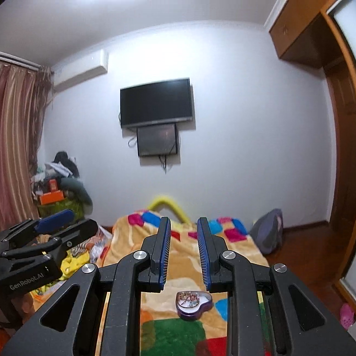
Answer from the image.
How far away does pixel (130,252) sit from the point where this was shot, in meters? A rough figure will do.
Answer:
0.73 m
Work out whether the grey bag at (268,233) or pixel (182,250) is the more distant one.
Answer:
The grey bag at (268,233)
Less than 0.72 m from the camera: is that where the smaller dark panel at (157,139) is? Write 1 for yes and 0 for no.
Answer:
0
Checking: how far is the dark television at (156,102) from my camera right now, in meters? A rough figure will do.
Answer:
1.49 m
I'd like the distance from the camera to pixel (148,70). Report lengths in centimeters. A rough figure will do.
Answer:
152 cm
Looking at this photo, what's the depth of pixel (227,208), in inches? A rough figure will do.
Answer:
65 in
